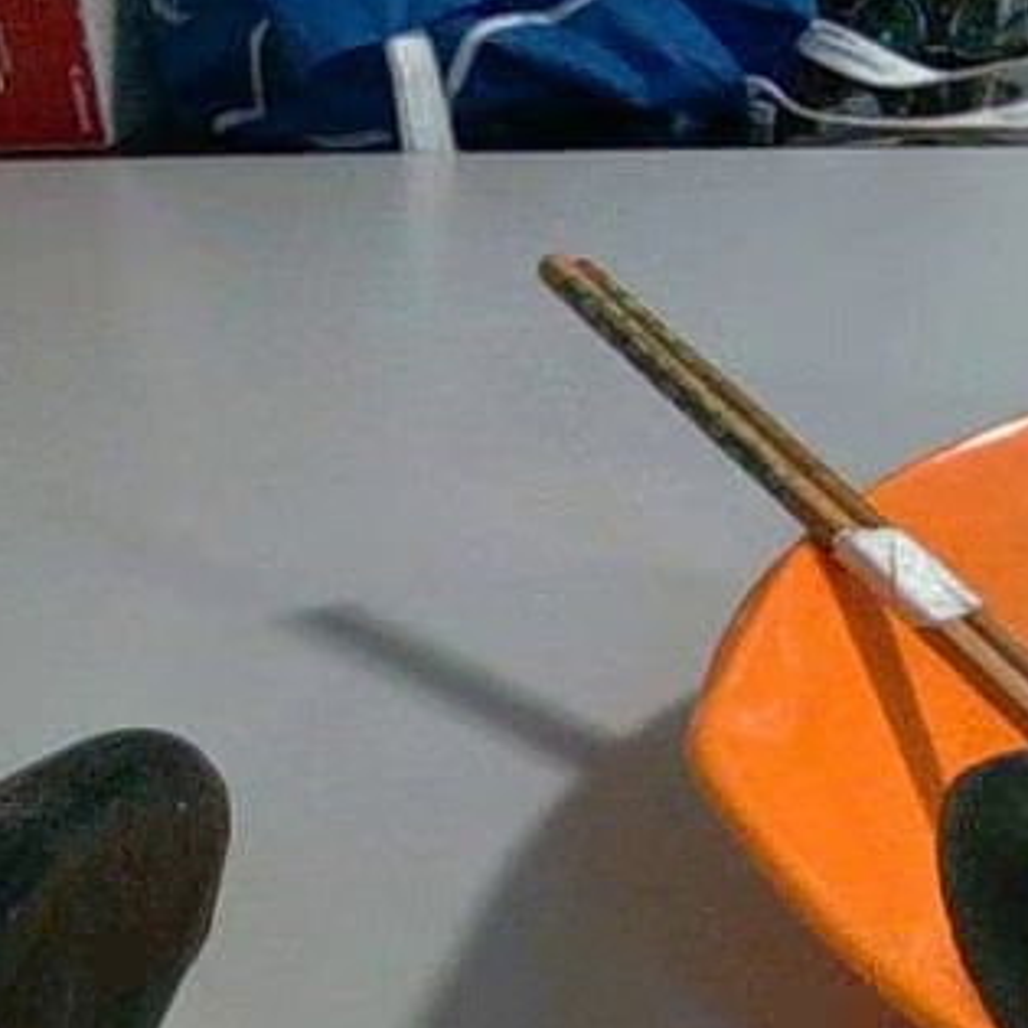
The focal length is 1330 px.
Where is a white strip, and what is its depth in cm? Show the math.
Pixel: (876, 556)
Opposite edges: (852, 528), (955, 619)
Apparent size = √((955 - 852)² + (619 - 528)²) = 137 px
Actual size ≈ 2.4 cm
Depth = focal length × actual size / apparent size = 1330 × 2.4 / 137 = 23.3 cm
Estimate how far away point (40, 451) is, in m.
0.420
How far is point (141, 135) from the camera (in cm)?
81.7
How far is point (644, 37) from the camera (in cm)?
73.7
